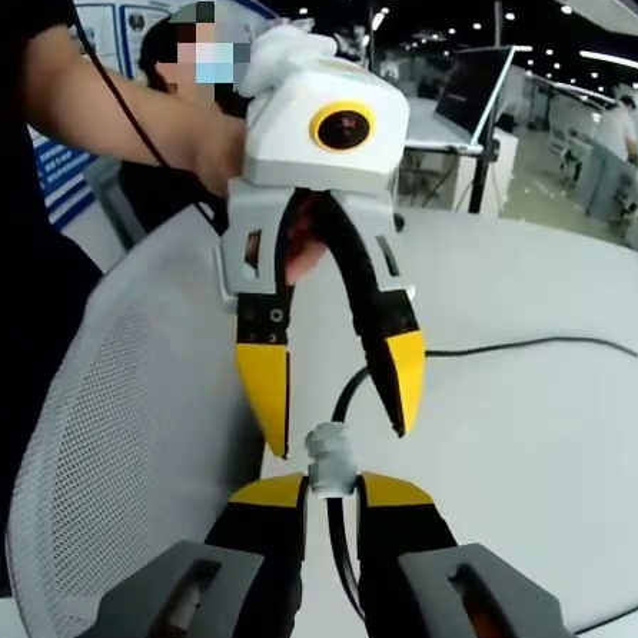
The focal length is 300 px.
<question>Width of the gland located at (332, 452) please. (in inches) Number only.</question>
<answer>0.7</answer>
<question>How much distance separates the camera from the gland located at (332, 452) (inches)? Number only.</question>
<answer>4.4</answer>
